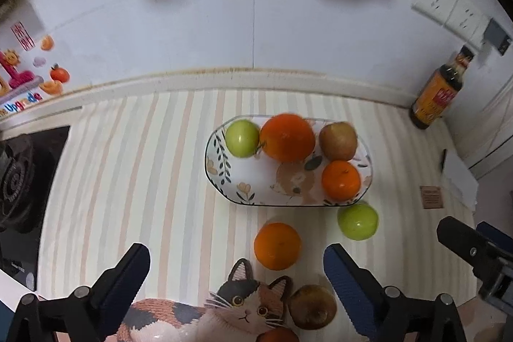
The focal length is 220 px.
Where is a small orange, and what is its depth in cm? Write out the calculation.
Position in the image: (277, 243)
Edge pixels: (253, 246), (301, 246)
Apparent span = 301 - 253 = 48 px
Real span ≈ 6.0 cm
Distance from the camera = focal length * real span / apparent span = 220 * 6.0 / 48 = 27.5 cm
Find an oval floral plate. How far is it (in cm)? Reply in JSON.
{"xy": [257, 179], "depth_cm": 33.3}
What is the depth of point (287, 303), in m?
0.270
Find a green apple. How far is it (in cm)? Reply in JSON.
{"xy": [359, 219], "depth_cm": 26.5}
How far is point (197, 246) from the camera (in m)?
0.307
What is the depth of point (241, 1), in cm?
24.6
